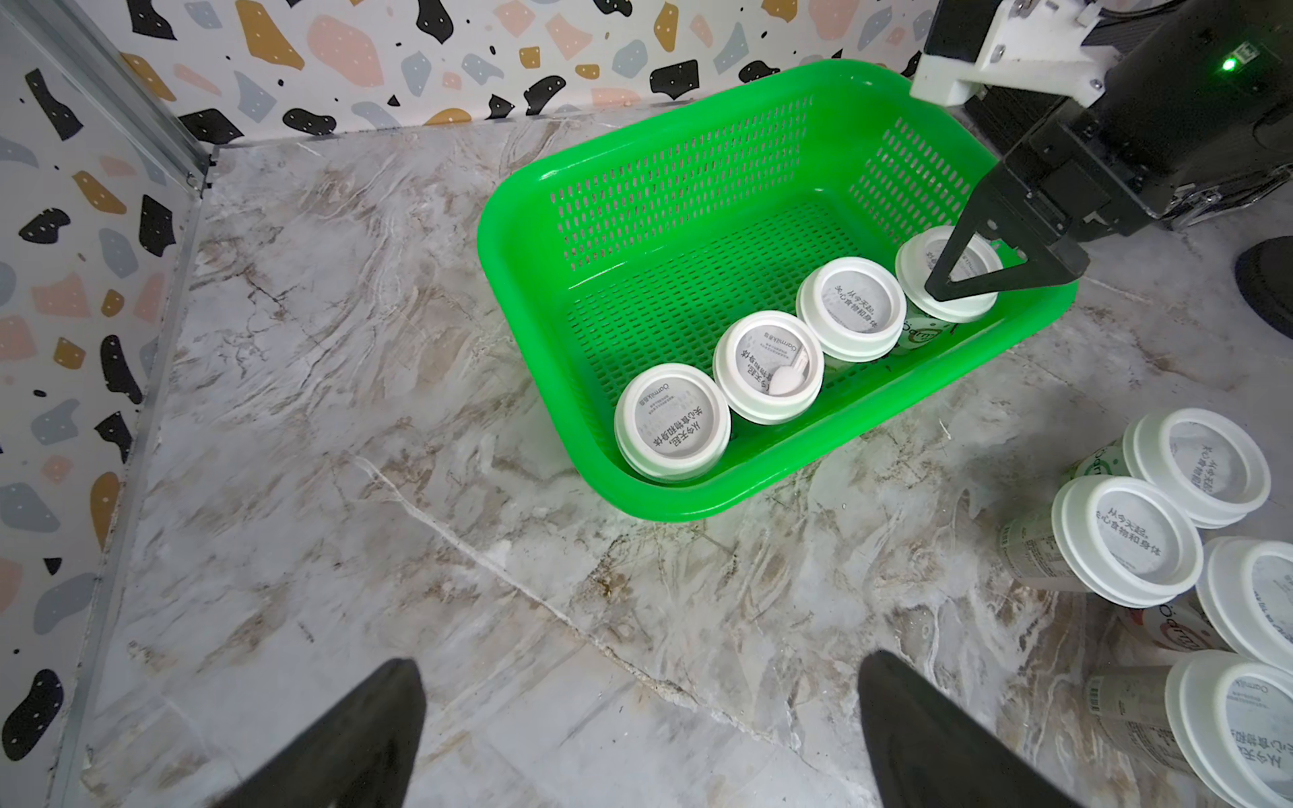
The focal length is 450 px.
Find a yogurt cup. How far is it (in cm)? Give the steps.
Position in the image: (1111, 543)
Opposite edges: (1092, 591), (1115, 477)
Size in pixels = sqrt((1115 - 1092)^2 + (591 - 477)^2) = 116 px
True size: about 6.6 cm
Depth = focal length * true size / size in pixels = 450 * 6.6 / 116 = 25.6 cm
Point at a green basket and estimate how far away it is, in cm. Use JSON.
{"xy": [662, 231], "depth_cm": 40.5}
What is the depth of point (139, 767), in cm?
27.1
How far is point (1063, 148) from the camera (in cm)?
21.8
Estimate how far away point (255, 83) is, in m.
0.440
